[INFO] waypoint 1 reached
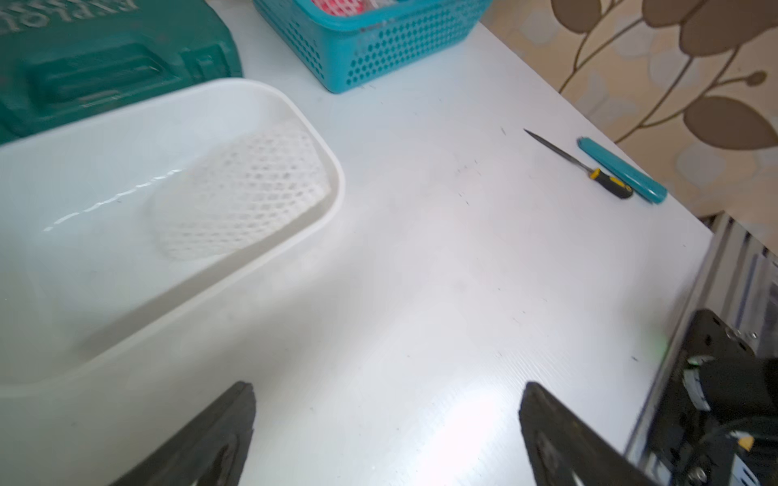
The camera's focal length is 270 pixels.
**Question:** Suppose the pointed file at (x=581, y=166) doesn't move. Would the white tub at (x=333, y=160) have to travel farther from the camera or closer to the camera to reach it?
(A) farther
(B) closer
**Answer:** A

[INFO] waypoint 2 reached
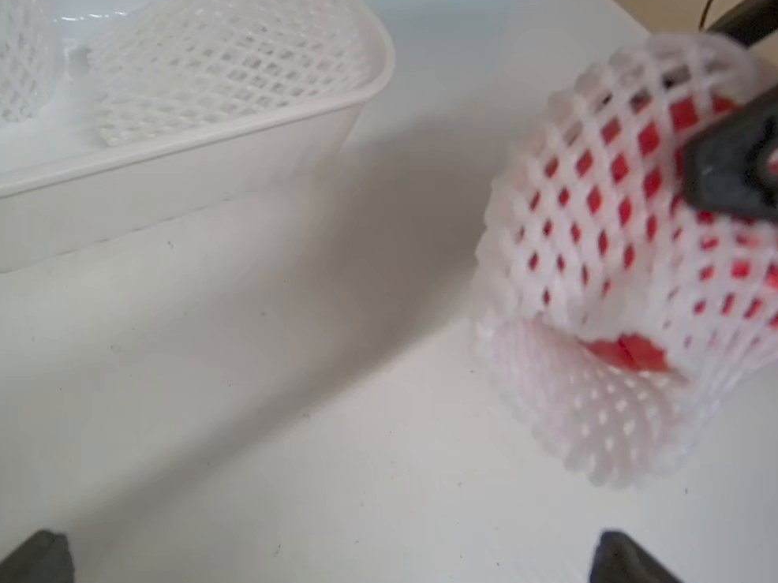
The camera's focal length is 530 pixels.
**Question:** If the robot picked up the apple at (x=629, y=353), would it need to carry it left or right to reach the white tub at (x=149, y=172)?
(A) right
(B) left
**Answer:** B

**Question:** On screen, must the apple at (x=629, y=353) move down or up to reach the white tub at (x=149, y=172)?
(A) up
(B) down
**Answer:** A

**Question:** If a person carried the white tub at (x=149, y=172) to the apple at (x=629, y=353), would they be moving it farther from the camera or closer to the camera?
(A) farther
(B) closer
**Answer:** B

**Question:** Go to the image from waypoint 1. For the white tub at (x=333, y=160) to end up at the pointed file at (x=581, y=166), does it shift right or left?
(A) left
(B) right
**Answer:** B

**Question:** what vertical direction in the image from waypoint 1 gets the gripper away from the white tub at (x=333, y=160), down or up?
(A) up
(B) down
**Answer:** B

